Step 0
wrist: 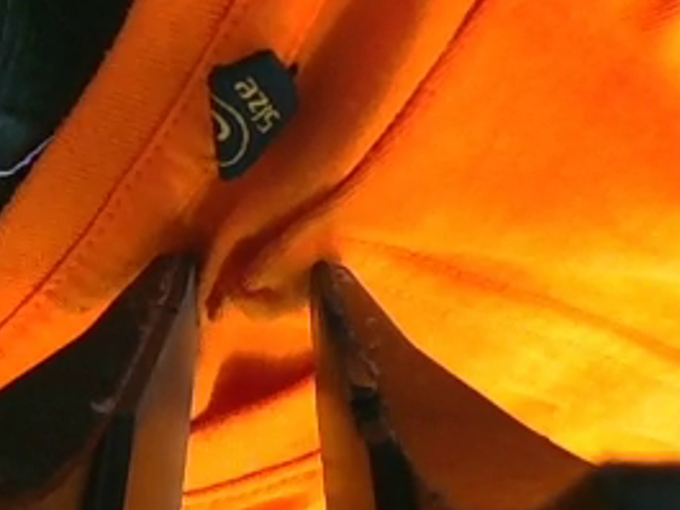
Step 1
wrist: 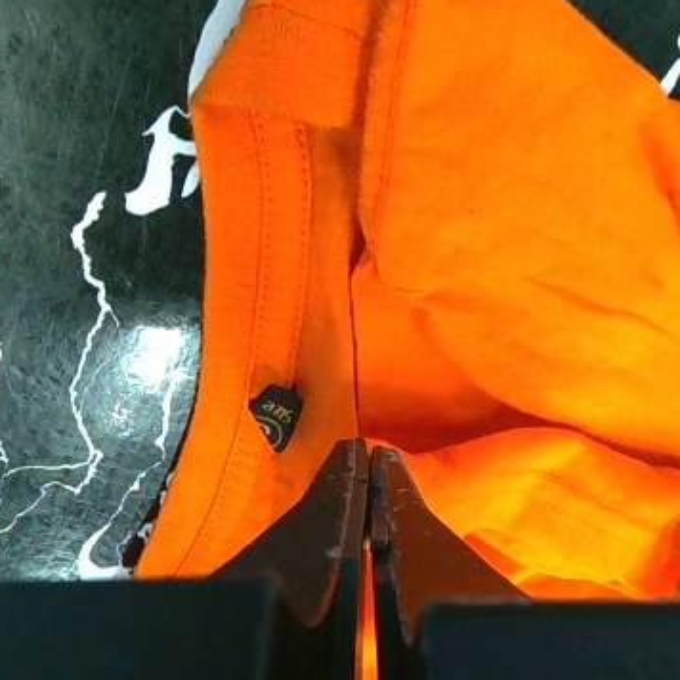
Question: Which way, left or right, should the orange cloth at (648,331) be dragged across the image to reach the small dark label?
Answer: left

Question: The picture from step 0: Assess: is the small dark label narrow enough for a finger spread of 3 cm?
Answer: Yes

